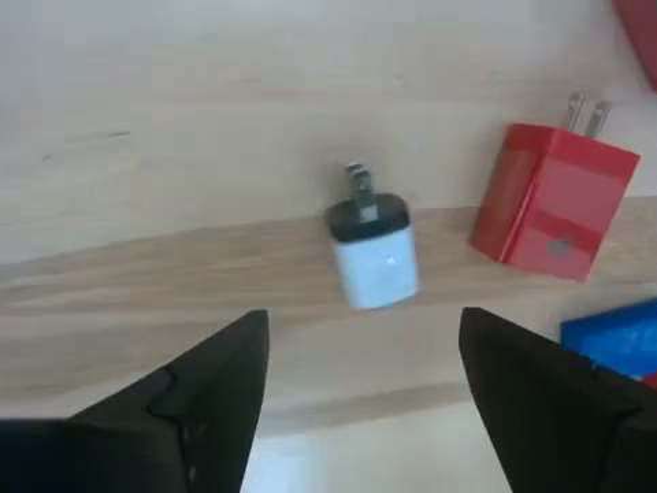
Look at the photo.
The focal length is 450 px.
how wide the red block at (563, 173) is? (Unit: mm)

50 millimeters.

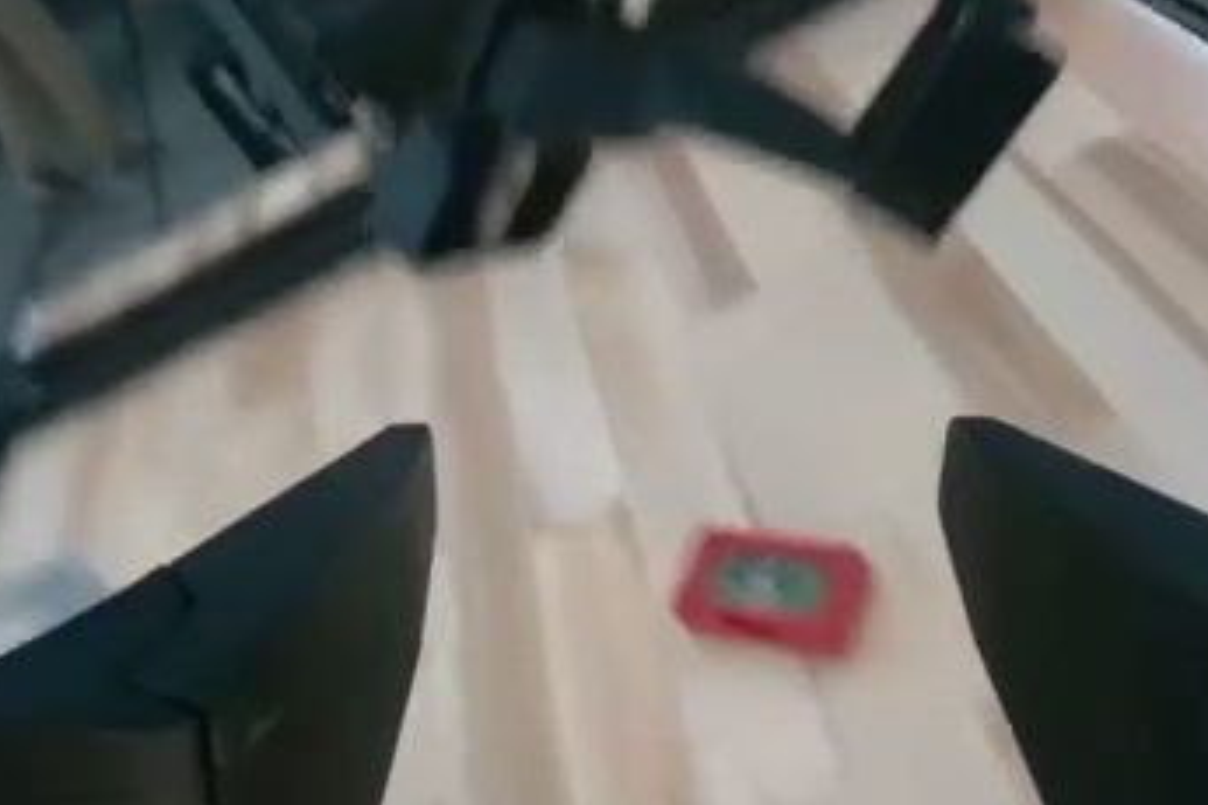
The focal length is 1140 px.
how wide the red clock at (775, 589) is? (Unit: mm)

37 millimeters.

